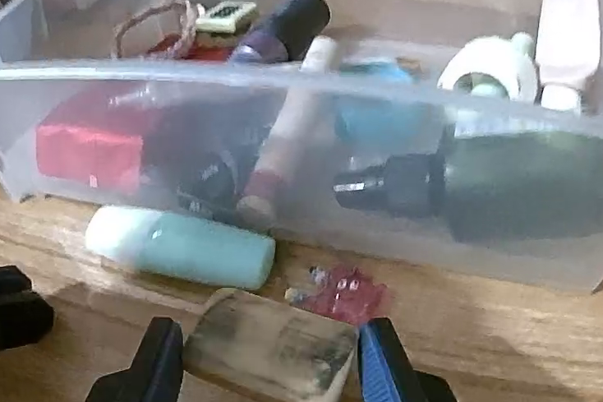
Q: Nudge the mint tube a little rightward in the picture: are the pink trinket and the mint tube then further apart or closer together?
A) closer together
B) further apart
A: A
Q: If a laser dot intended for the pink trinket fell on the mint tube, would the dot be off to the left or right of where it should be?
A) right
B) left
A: B
